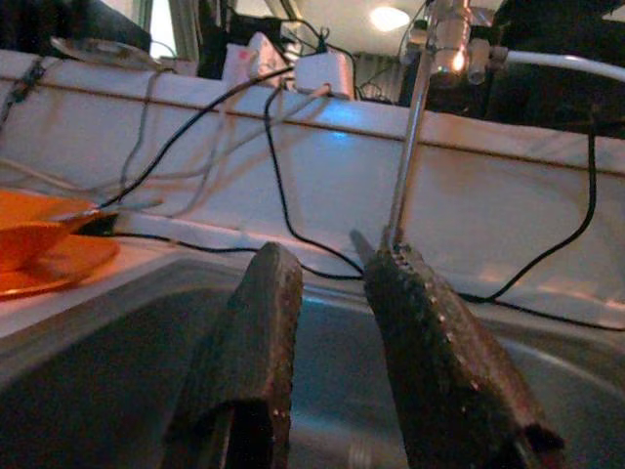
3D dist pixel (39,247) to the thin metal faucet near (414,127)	39.9 cm
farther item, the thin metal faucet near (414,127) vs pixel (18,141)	Pixel (18,141)
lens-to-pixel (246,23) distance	54.3 cm
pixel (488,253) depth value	49.4 cm
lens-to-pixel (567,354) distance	39.8 cm
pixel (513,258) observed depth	49.0 cm
